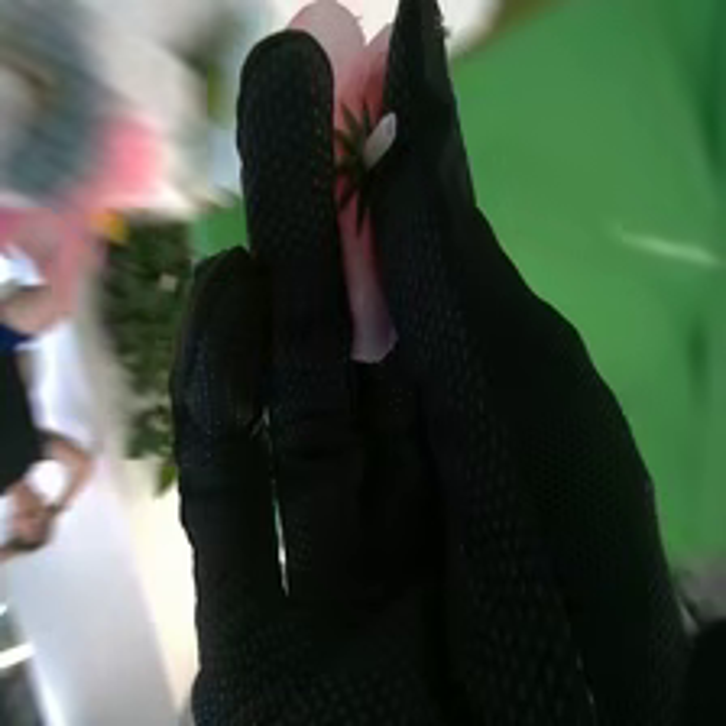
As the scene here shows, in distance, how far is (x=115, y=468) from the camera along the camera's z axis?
2397 millimetres

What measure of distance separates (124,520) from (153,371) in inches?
22.81

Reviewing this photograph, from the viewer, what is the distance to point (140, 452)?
2.486 meters

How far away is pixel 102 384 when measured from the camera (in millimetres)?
2400

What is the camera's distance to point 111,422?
7.911 feet

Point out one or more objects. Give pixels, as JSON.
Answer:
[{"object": "green cloth", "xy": [601, 131]}]

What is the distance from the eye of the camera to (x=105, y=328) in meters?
2.439

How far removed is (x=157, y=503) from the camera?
2.514 meters

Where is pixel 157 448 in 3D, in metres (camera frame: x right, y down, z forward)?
(-1.461, 0.347, 2.541)

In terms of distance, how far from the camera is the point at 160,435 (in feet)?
8.402

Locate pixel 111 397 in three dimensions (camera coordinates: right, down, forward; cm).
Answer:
(-170.0, 13.7, 242.5)

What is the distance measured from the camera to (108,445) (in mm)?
2389
